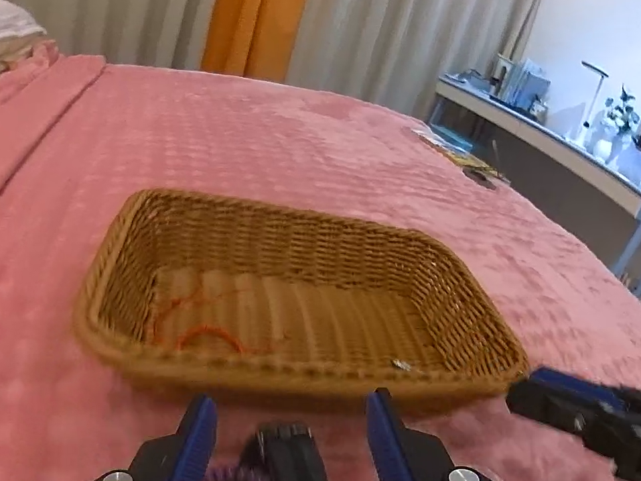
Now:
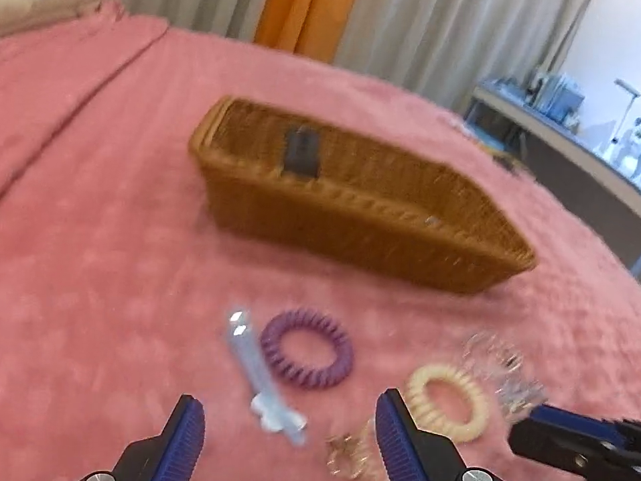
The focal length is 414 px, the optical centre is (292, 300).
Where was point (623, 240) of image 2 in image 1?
[606, 229]
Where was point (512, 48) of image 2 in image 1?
[471, 38]
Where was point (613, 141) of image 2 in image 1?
[584, 125]
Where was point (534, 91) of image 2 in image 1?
[498, 80]
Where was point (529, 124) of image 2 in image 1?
[496, 118]
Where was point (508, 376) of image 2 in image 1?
out of view
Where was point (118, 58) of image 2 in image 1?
[40, 122]
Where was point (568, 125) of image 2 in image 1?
[536, 112]
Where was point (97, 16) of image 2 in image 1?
[28, 64]
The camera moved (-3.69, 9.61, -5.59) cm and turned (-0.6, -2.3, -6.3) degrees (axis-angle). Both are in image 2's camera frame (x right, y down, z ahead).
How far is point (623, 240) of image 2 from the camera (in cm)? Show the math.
Same point in image 1: (606, 229)
Lens distortion: too large to triangulate
Estimated depth ≈ 131.9 cm
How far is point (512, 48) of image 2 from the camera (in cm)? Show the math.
Same point in image 1: (471, 38)
Lens distortion: too large to triangulate
Estimated depth ≈ 184.4 cm
